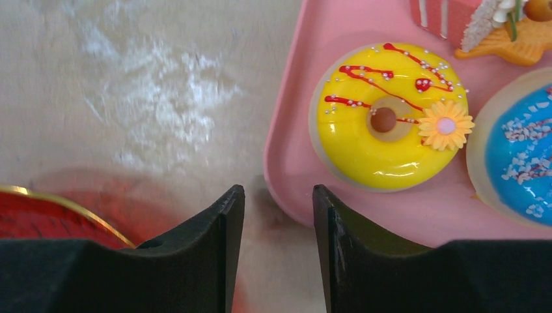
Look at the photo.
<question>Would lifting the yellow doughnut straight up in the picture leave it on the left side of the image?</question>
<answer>no</answer>
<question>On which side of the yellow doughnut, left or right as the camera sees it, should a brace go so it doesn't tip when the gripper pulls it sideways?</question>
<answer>left</answer>
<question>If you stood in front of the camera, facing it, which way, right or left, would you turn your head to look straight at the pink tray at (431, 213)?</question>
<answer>left</answer>
